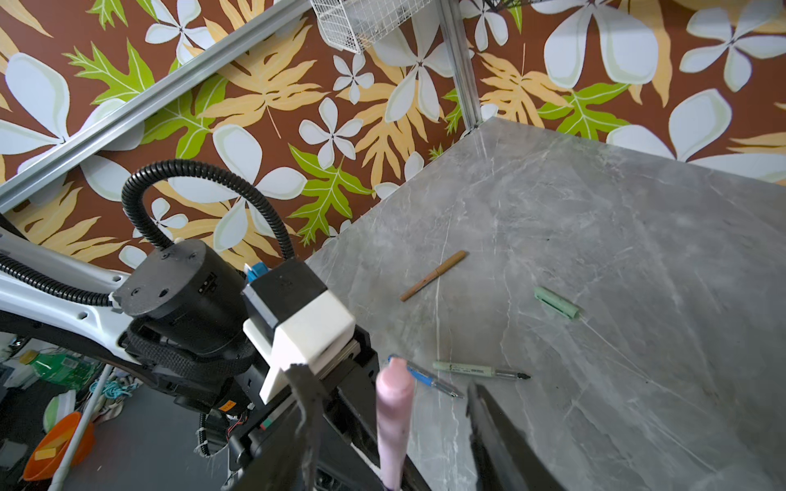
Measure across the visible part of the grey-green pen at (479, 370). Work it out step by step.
Actual span ~ 12.2 cm
Opposite edges: (432, 365), (530, 376)
Span in the image = sqrt((530 - 432)**2 + (376 - 365)**2) = 99 px
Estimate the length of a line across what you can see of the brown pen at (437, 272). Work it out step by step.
Actual span ~ 14.0 cm
Opposite edges: (401, 300), (465, 251)
Span in the image = sqrt((465 - 401)**2 + (300 - 251)**2) = 81 px
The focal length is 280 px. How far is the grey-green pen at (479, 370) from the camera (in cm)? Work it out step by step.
Distance = focal length * actual span / span in the image = 280 * 12.2 / 99 = 34.5 cm
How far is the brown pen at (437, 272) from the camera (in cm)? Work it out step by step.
Distance = focal length * actual span / span in the image = 280 * 14.0 / 81 = 48.4 cm
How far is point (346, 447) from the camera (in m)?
0.153
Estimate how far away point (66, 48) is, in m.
0.418
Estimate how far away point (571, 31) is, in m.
0.458
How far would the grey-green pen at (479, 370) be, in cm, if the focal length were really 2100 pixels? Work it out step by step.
Distance = focal length * actual span / span in the image = 2100 * 12.2 / 99 = 258.8 cm
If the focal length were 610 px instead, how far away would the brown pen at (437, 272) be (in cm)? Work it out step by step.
Distance = focal length * actual span / span in the image = 610 * 14.0 / 81 = 105.4 cm
